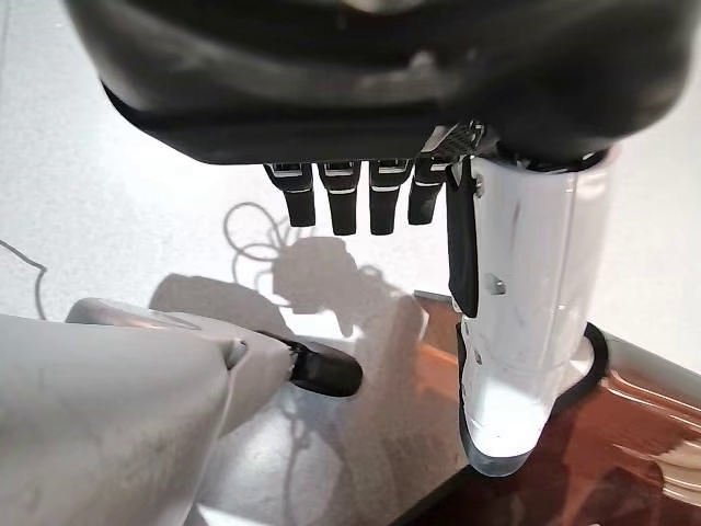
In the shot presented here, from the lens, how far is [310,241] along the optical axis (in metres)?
0.53

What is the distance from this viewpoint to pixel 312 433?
0.50 meters

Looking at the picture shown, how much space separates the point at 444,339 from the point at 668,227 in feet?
1.75

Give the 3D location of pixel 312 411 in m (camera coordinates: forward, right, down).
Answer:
(0.503, -0.067, 0.216)

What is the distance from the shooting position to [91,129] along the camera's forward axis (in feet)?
1.58

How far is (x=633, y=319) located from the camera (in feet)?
2.12

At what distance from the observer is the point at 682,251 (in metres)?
0.70

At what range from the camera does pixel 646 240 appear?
0.68 m

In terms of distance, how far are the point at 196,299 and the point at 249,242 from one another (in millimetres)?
105

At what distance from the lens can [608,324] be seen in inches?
24.88

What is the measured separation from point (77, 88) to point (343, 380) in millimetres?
542

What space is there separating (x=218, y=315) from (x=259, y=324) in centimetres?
5.6

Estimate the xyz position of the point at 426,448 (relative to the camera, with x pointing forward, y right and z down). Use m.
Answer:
(0.529, 0.098, 0.283)

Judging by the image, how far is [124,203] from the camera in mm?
482

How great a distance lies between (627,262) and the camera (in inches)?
25.91

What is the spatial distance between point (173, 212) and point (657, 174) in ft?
2.88

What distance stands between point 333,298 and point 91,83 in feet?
1.47

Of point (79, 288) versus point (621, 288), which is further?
point (621, 288)

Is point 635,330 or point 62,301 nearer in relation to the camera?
point 62,301

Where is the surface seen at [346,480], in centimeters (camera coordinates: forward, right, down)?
(50.0, -1.9, 31.2)
